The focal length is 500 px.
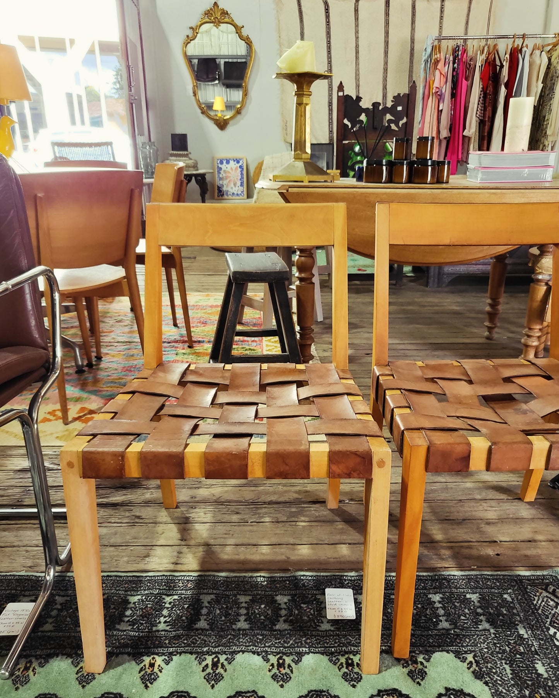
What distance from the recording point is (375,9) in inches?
207

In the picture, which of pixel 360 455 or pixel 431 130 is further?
pixel 431 130

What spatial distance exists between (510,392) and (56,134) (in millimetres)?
5429

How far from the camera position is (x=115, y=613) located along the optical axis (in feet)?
3.46

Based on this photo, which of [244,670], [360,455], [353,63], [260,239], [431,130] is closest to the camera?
[360,455]

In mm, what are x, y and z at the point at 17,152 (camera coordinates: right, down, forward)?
(-2410, -1810, 4594)

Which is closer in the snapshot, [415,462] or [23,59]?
[415,462]

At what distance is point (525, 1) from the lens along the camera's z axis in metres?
5.20

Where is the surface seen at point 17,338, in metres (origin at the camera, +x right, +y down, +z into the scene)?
(-0.56, -0.02, 1.07)

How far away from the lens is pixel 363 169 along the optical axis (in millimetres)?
1998

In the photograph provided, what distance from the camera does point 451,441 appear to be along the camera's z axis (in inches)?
32.3

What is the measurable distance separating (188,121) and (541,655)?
6.02 m

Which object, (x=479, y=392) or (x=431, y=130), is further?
(x=431, y=130)

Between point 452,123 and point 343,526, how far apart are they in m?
4.34

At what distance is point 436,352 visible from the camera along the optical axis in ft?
8.29

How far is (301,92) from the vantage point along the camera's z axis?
1805 millimetres

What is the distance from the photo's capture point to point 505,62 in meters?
4.15

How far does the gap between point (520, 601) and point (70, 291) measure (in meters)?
1.73

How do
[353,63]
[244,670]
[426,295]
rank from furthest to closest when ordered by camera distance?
[353,63] > [426,295] > [244,670]

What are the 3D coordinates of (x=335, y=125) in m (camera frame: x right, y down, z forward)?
(0.62, -2.45, 5.46)

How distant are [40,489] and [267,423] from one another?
51 centimetres

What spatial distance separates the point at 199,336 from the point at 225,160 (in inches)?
149

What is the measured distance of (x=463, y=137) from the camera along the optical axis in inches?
181
